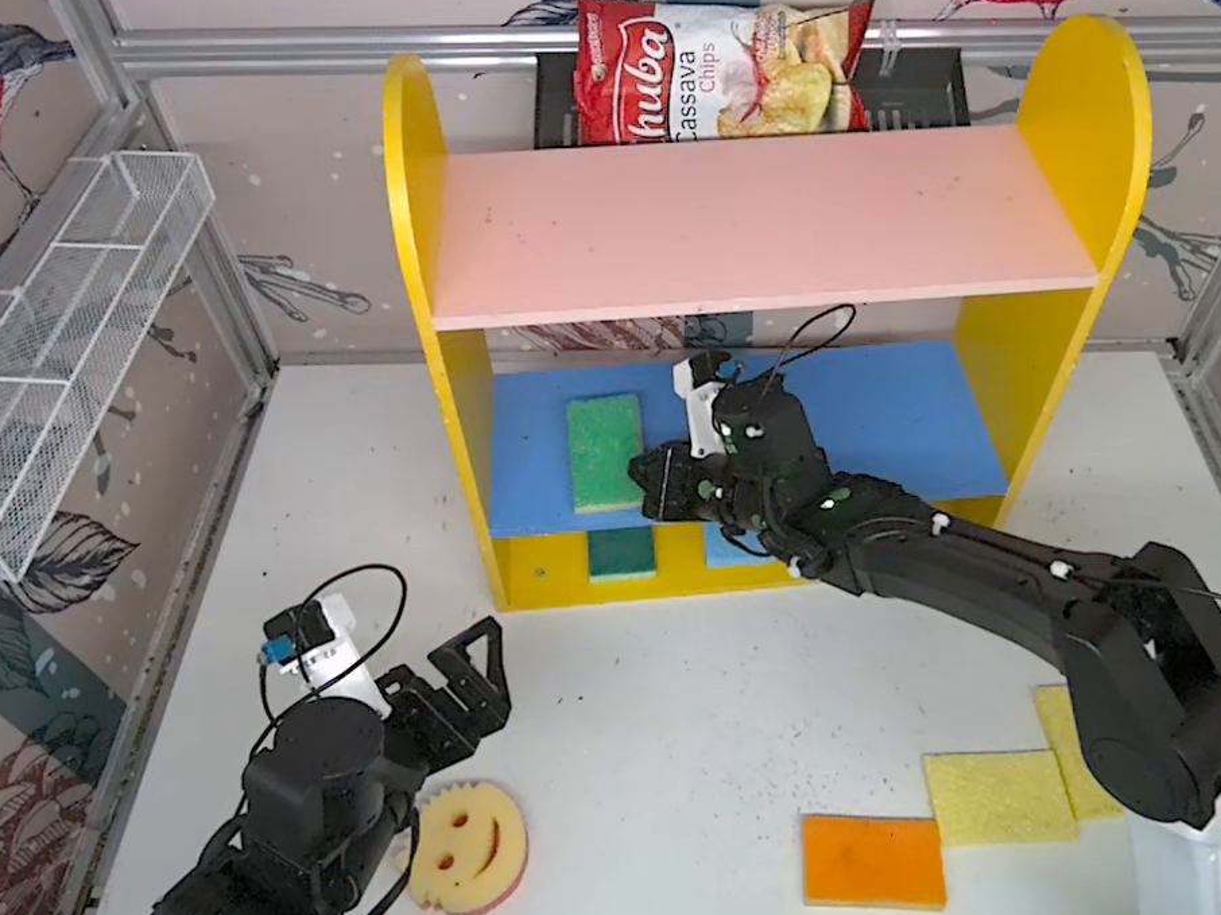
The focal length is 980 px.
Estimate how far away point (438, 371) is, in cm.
72.9
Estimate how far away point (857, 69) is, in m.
0.917
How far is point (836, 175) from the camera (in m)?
0.806
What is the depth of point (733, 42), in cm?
86.5
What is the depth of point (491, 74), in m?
1.004
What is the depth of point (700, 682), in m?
0.952
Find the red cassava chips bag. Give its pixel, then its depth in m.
(650, 74), 0.883 m
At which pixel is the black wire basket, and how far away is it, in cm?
(907, 85), 95.0 cm
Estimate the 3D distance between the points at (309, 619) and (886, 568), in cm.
37.6
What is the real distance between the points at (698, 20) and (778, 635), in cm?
58.7
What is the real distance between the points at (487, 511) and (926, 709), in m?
0.454
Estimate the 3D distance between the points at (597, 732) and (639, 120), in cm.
56.9
